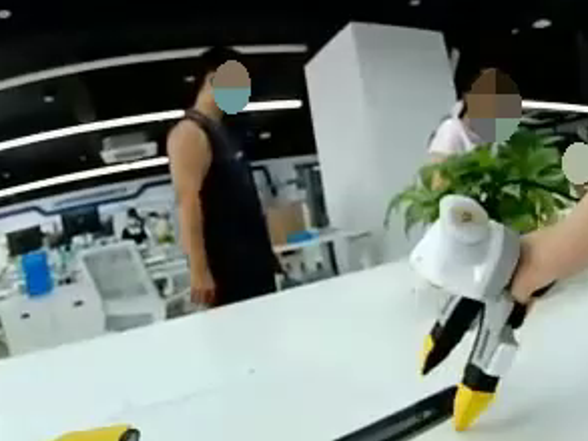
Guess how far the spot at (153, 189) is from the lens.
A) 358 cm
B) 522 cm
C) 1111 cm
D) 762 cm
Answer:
B) 522 cm
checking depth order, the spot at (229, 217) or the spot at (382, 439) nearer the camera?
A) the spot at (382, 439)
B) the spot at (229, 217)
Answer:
A) the spot at (382, 439)
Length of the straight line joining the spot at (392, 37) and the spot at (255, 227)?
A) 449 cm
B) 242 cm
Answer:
B) 242 cm
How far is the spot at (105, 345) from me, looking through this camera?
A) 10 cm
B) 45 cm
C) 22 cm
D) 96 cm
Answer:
D) 96 cm
